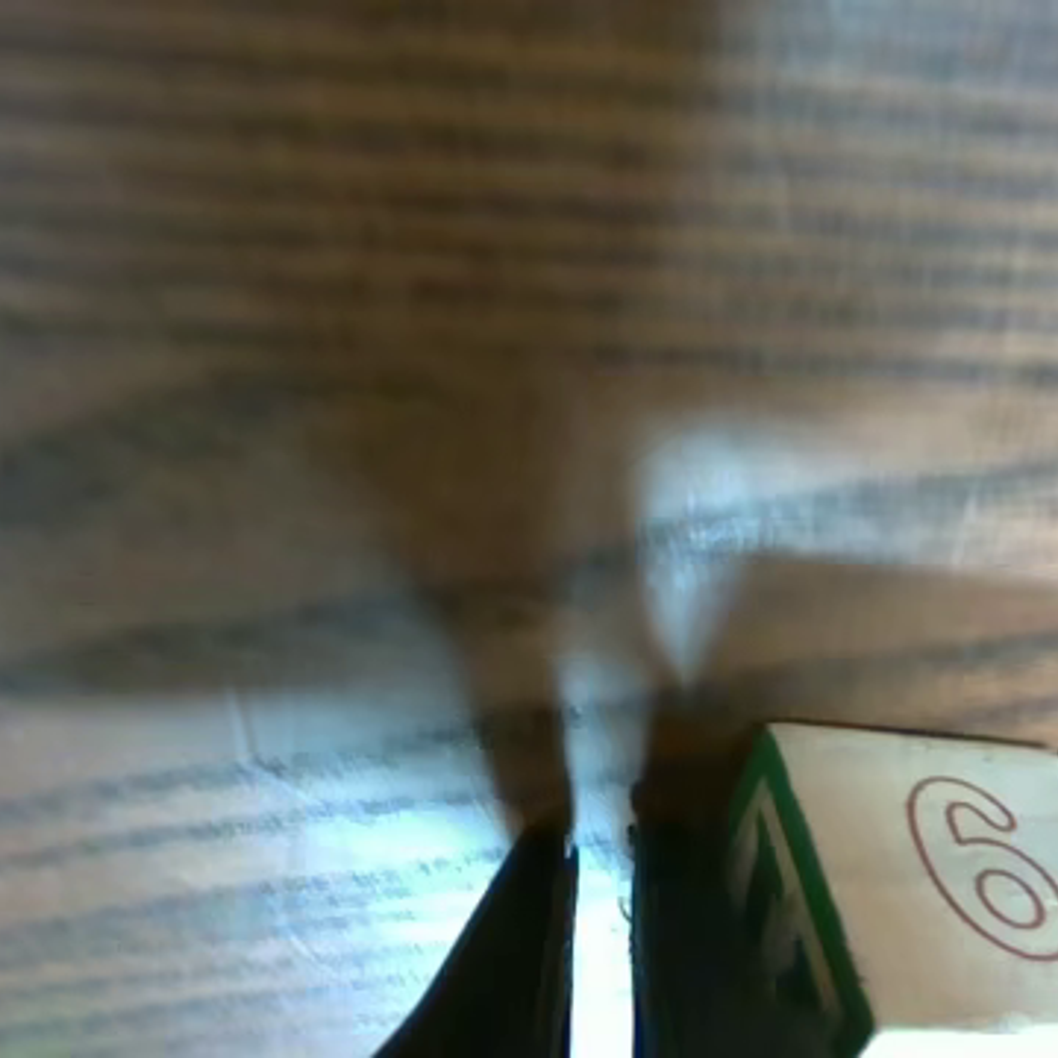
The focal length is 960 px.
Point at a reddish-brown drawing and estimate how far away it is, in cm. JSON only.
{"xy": [1009, 900], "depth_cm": 7.7}
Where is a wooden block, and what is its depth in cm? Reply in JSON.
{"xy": [956, 921], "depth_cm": 7.4}
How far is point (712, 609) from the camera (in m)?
0.080
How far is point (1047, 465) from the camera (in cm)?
7.5
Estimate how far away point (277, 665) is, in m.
0.080
